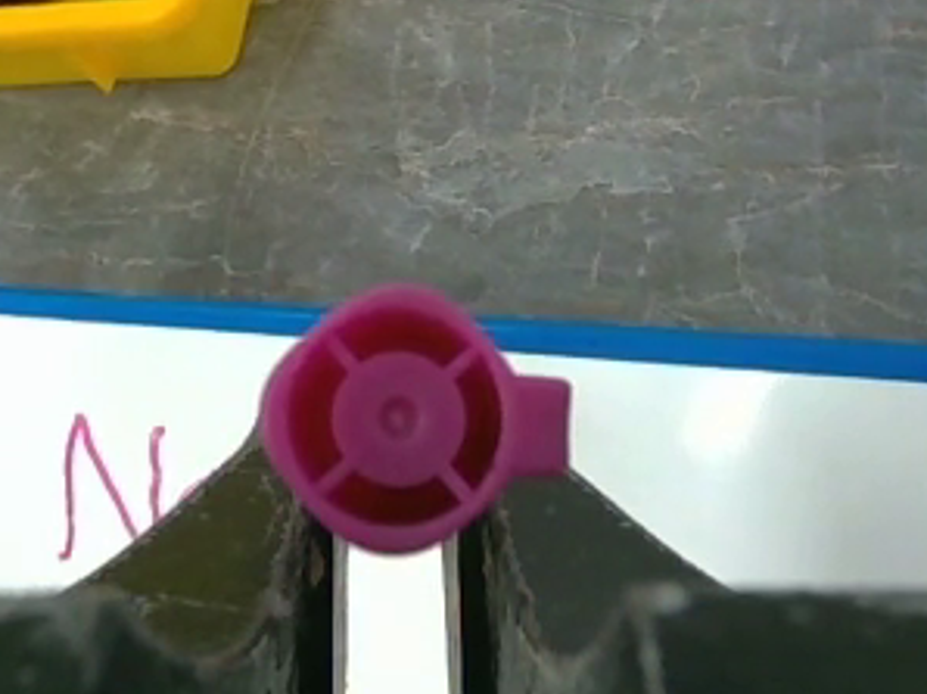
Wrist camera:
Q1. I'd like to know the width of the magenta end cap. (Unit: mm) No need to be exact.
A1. I'd say 17 millimeters.

